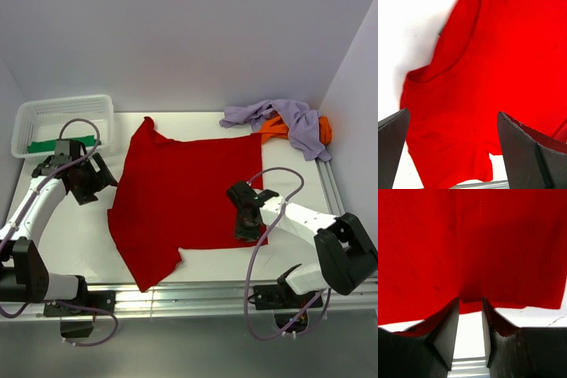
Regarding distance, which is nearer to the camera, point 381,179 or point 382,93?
point 381,179

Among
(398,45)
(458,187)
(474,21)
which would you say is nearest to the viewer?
(398,45)

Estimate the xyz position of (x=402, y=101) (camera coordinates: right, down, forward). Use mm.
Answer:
(-102, 9, 238)

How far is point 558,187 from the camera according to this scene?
6.4 cm

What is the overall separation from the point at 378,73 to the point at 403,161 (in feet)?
0.564

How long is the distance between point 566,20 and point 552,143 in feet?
1.039

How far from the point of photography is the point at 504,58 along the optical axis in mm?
295

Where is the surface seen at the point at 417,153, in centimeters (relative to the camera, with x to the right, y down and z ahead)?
(-10.0, 10.7, 29.7)

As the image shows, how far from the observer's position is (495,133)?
0.376 m

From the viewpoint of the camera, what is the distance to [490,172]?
1.308 feet

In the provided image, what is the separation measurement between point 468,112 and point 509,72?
4.07 inches

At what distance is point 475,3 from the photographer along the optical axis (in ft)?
0.727

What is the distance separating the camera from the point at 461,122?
1.030ft

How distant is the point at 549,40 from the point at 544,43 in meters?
0.011

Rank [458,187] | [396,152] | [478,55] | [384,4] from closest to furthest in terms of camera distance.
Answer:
[396,152] < [384,4] < [478,55] < [458,187]

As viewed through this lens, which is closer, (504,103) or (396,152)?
(396,152)

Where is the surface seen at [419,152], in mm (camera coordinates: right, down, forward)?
(-97, 105, 298)

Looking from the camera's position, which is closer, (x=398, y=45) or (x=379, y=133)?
(x=379, y=133)

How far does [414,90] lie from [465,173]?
252 millimetres

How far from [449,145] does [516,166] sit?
0.795ft

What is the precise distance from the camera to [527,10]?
27.3 cm

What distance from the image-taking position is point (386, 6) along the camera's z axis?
0.184 metres

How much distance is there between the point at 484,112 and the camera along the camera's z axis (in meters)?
0.331
